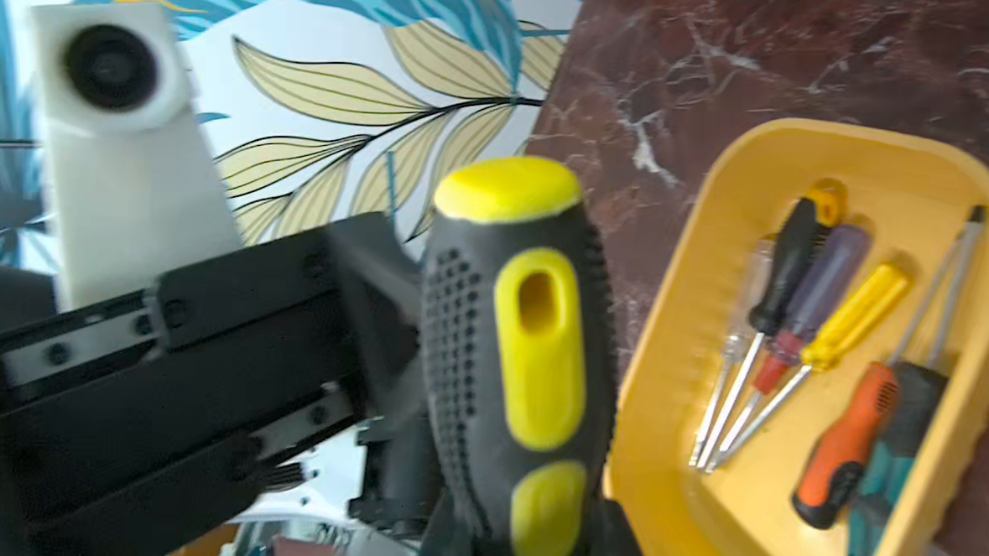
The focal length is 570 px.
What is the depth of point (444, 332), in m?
0.07
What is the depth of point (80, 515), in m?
0.14
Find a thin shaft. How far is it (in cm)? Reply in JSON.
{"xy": [747, 364], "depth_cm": 35.6}
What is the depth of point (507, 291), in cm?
6.3
